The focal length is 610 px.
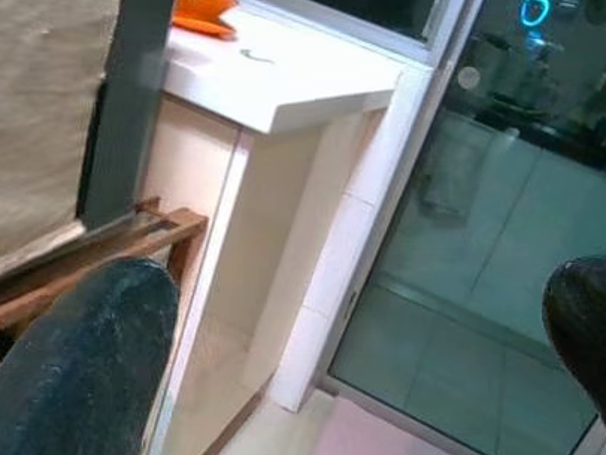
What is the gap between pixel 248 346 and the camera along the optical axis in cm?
103.8

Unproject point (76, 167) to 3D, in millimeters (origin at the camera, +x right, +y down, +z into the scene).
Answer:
(-184, -48, 497)

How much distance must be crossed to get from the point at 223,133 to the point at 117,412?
2.061 ft

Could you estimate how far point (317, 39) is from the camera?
3.590ft

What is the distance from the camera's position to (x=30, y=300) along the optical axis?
0.494 m

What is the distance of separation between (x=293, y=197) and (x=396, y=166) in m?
0.315

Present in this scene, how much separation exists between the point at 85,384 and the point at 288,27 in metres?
1.103

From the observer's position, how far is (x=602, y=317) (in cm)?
8.4

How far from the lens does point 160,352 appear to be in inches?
3.68

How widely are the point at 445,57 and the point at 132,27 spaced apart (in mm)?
781

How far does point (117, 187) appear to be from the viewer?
23.24 inches

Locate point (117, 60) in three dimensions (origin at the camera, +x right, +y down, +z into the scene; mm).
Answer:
(-150, -135, 494)

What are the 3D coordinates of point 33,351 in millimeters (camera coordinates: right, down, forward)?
(-31, 14, 69)

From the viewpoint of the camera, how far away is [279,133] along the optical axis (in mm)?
748

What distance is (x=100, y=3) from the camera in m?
0.441

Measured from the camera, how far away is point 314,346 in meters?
1.304

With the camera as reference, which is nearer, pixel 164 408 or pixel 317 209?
pixel 164 408

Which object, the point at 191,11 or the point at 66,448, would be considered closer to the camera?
the point at 66,448

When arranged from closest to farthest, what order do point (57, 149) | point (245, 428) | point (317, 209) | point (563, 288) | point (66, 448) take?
1. point (66, 448)
2. point (563, 288)
3. point (57, 149)
4. point (317, 209)
5. point (245, 428)

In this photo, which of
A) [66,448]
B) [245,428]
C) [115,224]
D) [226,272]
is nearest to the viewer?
[66,448]

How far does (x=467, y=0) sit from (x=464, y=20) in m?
0.034

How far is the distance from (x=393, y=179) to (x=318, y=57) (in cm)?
30.3
